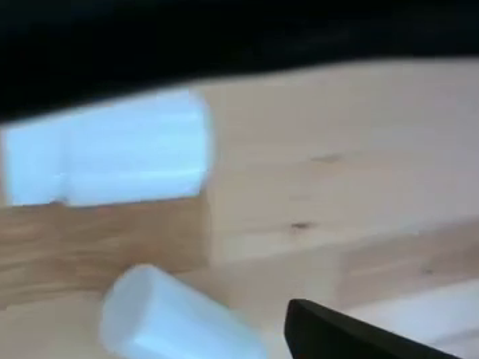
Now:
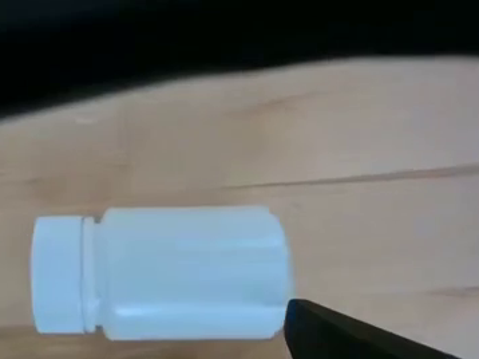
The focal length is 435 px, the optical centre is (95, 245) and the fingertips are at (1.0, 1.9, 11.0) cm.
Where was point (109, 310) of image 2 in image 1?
[69, 178]
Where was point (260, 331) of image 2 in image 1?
[184, 188]
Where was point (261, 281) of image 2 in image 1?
[184, 150]
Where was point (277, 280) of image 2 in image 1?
[195, 146]
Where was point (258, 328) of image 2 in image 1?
[182, 186]
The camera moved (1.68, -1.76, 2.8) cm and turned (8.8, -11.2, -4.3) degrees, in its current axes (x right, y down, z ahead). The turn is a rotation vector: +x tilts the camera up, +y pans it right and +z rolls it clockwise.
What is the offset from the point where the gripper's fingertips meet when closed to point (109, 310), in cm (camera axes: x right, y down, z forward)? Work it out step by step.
Match in image 1: (69, 178)
Lens distortion: small
Without the rotation = (69, 178) rotated by (-8.8, 11.2, 4.3) degrees = (157, 247)
Parallax in y = 247 − 310 = -63 px
Pixels from centre = 247 − 245 = 2 px
Depth = (focal length × move down − pixels from centre × move ahead) / parallax = (435 × (-1.76) − 2 × 2.8) / (-63) = (-765.6 − 5.6) / (-63) = -771.2 / (-63) = 12.2 cm
Right of the camera = (x − centre x) × depth / focal length = (109 − 95) × 12.2 / 435 = 0.4 cm
Down from the camera = (y − centre y) × depth / focal length = (310 − 245) × 12.2 / 435 = 1.8 cm
Offset = (right, down, depth) − fingertips = (0.4, 1.8, 12.2) − (1.0, 1.9, 11.0) = (-0.6, -0.1, 1.2) cm
Is that point where the fingertips would close? maybe
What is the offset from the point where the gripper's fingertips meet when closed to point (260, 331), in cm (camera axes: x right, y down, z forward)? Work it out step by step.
Match in image 1: (184, 188)
Lens distortion: small
Without the rotation = (184, 188) rotated by (-8.8, 11.2, 4.3) degrees = (278, 264)
Parallax in y = 264 − 331 = -67 px
Pixels from centre = 264 − 245 = 19 px
Depth = (focal length × move down − pixels from centre × move ahead) / parallax = (435 × (-1.76) − 19 × 2.8) / (-67) = (-765.6 − 53.2) / (-67) = -818.8 / (-67) = 12.2 cm
Right of the camera = (x − centre x) × depth / focal length = (260 − 95) × 12.2 / 435 = 4.6 cm
Down from the camera = (y − centre y) × depth / focal length = (331 − 245) × 12.2 / 435 = 2.4 cm
Offset = (right, down, depth) − fingertips = (4.6, 2.4, 12.2) − (1.0, 1.9, 11.0) = (3.6, 0.5, 1.2) cm
Is that point where the fingertips would close? maybe
